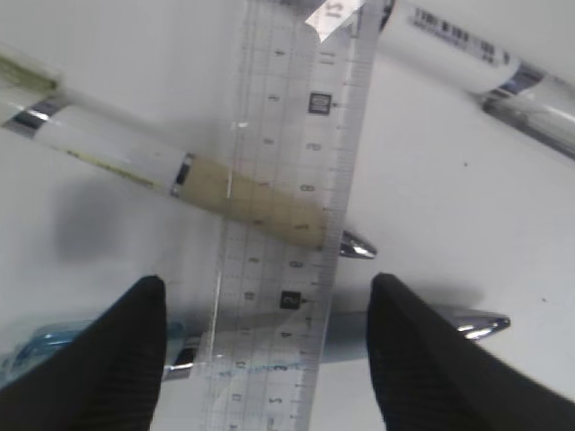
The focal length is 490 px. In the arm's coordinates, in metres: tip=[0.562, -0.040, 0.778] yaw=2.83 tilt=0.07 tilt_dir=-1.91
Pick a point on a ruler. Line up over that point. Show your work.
Ruler: pixel (307, 58)
Where the gripper would land: (266, 303)
Offset right in the image: about 0.009 m
Offset up in the image: about 0.061 m
Image right, in the arm's axes = (cos(yaw), sin(yaw)) = (cos(2.83), sin(2.83)) = (-0.952, 0.307)
Image up, in the arm's axes = (-sin(yaw), cos(yaw)) = (-0.307, -0.952)
Move = offset right * image right + offset up * image up = 0.009 * (-0.952, 0.307) + 0.061 * (-0.307, -0.952) = (-0.027, -0.055) m
Target = tip + move = (0.562, -0.040) + (-0.027, -0.055) = (0.535, -0.095) m
Distance to move = sqrt((-0.027)^2 + (-0.055)^2) = 0.061 m
Already lined up (within 0.02 m)? 0.061 >= 0.02, so no
